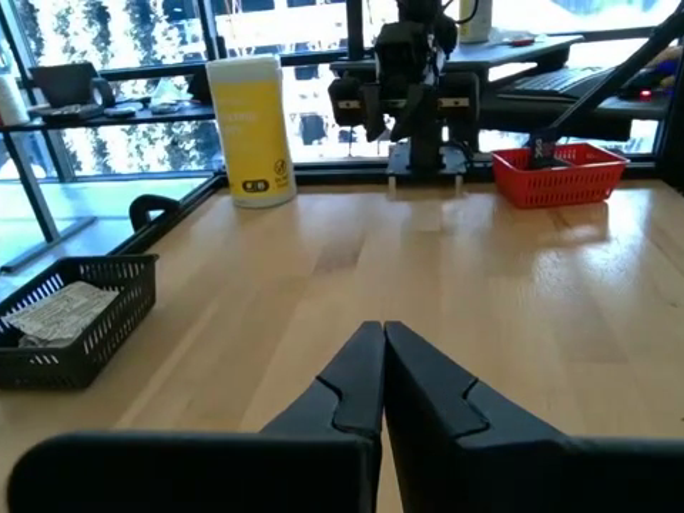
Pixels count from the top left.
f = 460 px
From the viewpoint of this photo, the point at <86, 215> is 317.3 centimetres away.
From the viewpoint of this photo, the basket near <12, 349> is 35.0 centimetres away.
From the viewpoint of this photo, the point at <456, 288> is 47.0 centimetres away.
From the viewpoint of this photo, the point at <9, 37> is 321.5 centimetres away.
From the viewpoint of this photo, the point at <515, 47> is 114.6 centimetres away.
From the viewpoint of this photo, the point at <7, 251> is 272.2 centimetres away.
